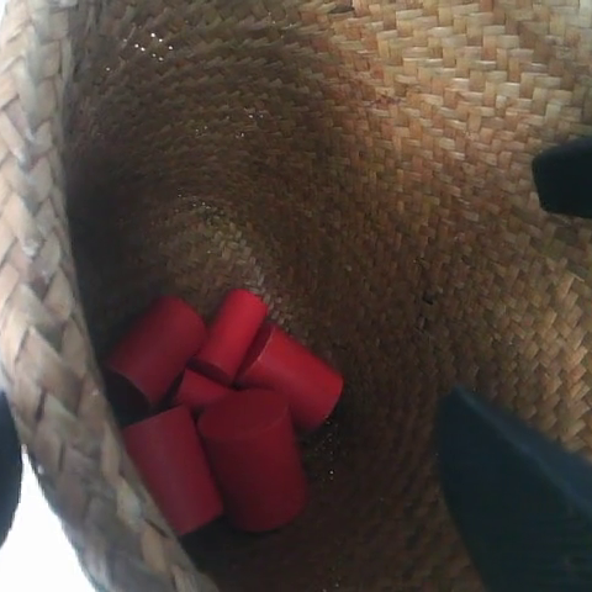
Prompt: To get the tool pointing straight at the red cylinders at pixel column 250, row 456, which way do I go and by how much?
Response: That's 0.9 centimetres to the right and 8.6 centimetres down.

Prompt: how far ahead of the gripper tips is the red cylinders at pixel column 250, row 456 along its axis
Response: Roughly 10.3 centimetres ahead of the tips.

